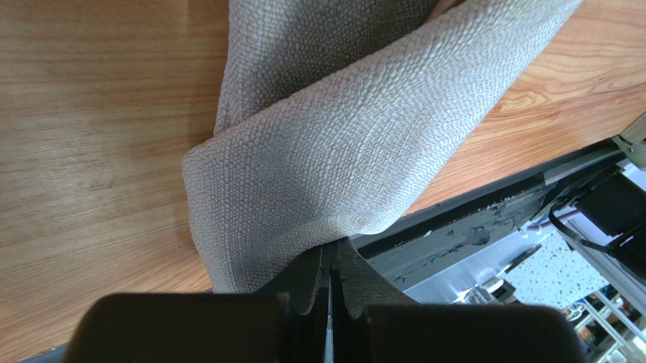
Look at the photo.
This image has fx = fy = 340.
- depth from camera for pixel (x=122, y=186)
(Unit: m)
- 0.084 m.
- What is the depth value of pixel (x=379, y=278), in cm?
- 8.7 cm.
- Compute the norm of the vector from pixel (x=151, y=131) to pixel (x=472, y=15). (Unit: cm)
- 7.6 cm.
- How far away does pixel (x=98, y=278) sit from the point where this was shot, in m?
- 0.105 m.
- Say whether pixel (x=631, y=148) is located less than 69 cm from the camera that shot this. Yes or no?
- Yes.
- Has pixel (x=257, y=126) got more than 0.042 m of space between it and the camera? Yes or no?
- Yes.
